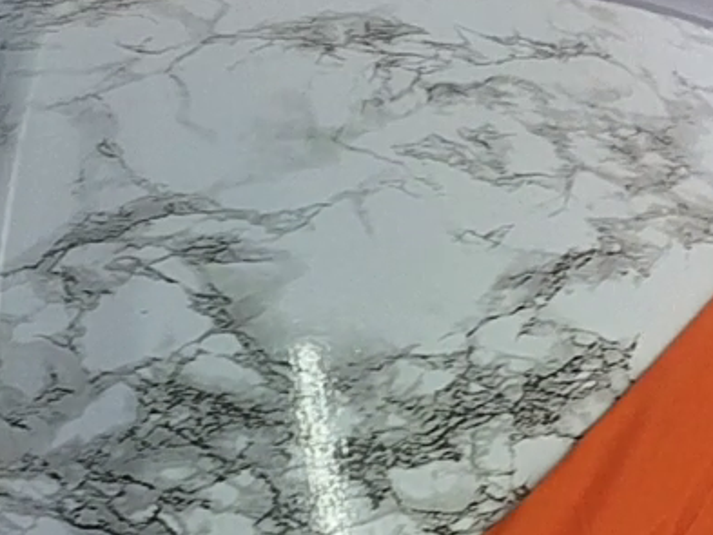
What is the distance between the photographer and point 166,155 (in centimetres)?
29.3

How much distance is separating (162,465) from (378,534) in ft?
0.306

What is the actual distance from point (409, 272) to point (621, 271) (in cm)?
12.5

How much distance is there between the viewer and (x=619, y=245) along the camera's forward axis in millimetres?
325

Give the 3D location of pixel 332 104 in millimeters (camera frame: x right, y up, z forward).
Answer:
(-13, 89, 326)

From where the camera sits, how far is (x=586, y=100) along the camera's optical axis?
37.2 centimetres

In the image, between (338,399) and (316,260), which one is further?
(316,260)

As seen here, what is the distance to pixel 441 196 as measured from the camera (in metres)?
0.313

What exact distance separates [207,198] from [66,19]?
160 mm

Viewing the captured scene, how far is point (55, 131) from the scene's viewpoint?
28.7 centimetres

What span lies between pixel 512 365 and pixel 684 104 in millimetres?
268

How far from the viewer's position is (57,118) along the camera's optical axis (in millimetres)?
291

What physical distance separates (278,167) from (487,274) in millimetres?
116

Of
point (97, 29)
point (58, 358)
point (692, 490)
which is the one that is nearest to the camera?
point (58, 358)

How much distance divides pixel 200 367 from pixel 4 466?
0.096 m

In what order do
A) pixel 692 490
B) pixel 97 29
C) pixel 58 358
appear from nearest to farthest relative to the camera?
1. pixel 58 358
2. pixel 692 490
3. pixel 97 29

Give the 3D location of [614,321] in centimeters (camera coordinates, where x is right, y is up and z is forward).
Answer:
(13.6, -2.7, 30.2)

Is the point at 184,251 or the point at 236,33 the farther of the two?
the point at 236,33

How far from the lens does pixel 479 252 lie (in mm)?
303

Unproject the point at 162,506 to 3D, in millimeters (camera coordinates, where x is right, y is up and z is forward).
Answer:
(-79, -93, 224)

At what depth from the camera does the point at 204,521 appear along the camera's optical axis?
8.83 inches

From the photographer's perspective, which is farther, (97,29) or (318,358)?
(97,29)

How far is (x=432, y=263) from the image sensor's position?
0.968 ft
